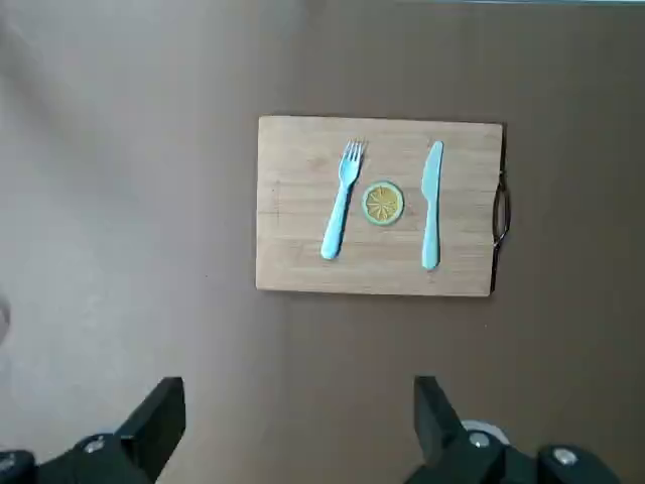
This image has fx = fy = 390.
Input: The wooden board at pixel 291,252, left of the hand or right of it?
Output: Left.
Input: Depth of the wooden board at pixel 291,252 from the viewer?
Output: ~55.3 centimeters.
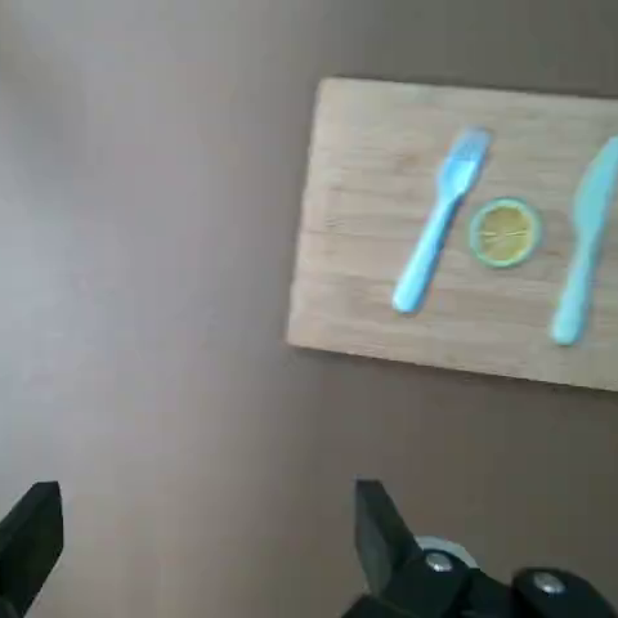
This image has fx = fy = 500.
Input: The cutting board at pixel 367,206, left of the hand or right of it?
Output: Right.
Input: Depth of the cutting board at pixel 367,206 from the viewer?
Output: ~44.6 centimeters.
